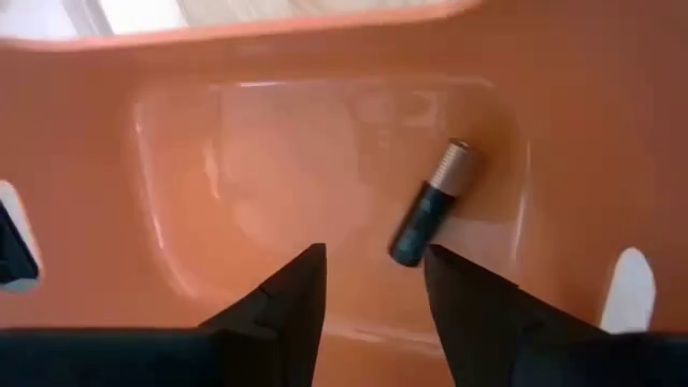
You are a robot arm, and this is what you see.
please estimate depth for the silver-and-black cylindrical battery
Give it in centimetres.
12.1

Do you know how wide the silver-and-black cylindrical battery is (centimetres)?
1.3

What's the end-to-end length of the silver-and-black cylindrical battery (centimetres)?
5.0

